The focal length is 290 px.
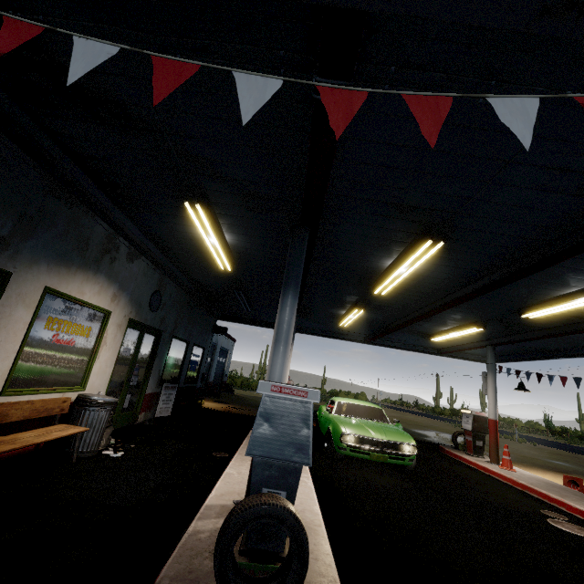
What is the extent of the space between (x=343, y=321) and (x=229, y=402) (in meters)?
9.68

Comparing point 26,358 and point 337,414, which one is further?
point 337,414

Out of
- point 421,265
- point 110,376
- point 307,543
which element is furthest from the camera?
point 110,376

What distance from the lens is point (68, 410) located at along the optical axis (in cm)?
526

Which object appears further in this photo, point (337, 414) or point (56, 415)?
point (337, 414)

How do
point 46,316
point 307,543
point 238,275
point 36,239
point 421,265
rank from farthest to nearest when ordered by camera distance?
point 238,275
point 421,265
point 46,316
point 36,239
point 307,543

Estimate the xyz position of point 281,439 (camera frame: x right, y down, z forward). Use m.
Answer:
(-0.10, 1.43, 2.84)

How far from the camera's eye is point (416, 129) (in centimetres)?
286

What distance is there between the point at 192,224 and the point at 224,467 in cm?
467

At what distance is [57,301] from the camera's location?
185 inches

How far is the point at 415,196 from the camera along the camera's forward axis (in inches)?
150

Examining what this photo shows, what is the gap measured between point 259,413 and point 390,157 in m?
3.08

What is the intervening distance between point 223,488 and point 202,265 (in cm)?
533

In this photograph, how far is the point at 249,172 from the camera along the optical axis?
3865 millimetres

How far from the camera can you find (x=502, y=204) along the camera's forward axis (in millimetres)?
3701

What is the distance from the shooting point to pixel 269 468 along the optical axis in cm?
285

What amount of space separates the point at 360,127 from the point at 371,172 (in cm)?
68

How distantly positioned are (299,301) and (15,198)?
21.8 ft

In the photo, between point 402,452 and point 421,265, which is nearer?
point 421,265

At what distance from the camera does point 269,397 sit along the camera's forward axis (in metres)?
2.95

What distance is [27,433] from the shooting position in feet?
13.6

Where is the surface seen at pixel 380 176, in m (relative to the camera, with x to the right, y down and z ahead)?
(1.07, -1.41, 3.56)

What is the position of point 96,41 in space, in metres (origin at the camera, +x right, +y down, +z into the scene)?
(-1.21, -1.54, 1.80)
